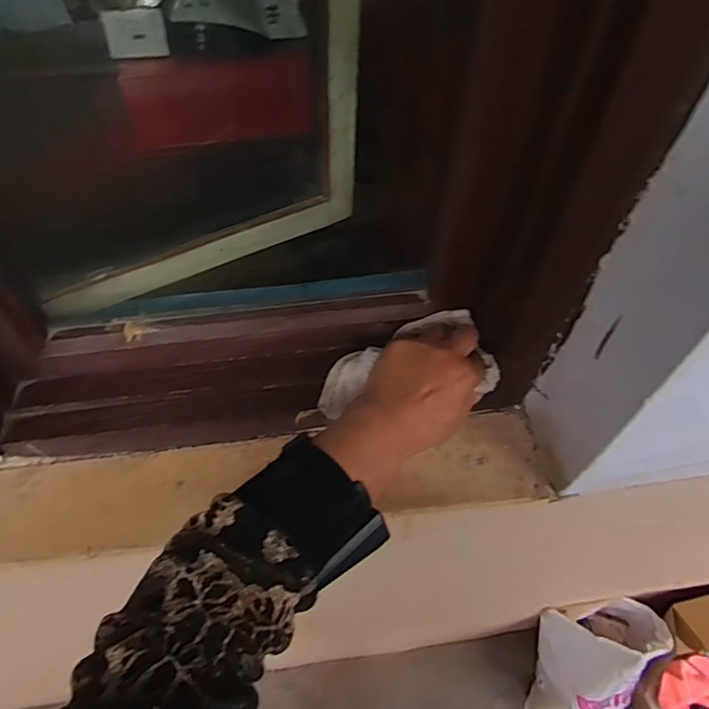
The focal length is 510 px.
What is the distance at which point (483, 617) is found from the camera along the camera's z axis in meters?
1.178

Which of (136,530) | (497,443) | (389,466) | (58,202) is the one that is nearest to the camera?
(389,466)

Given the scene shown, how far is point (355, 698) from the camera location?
1.245 metres

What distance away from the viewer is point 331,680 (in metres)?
1.229

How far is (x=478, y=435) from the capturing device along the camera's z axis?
525 millimetres

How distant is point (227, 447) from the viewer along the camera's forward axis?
498mm

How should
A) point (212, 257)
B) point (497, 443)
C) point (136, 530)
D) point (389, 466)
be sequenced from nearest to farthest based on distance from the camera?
point (389, 466) → point (136, 530) → point (497, 443) → point (212, 257)

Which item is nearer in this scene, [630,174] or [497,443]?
[630,174]

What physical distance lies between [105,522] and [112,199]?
64.9 cm

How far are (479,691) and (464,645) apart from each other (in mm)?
92

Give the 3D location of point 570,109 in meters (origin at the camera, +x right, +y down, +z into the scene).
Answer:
(0.128, -0.146, 0.303)

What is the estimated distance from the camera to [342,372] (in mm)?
447

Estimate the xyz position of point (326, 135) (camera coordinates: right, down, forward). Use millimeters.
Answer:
(-30, -234, 537)

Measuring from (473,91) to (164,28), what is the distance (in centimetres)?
75.4

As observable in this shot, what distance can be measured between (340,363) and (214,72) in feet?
2.389

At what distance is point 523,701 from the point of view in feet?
3.868

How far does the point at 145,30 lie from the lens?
0.837 meters

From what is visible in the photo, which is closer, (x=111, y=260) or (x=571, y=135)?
(x=571, y=135)

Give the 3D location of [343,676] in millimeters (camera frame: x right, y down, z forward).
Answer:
(-28, 754, 1250)

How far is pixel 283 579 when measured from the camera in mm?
298

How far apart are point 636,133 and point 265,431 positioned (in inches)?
14.98

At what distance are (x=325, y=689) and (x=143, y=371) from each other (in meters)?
1.053

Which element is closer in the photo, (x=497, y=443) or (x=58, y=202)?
(x=497, y=443)
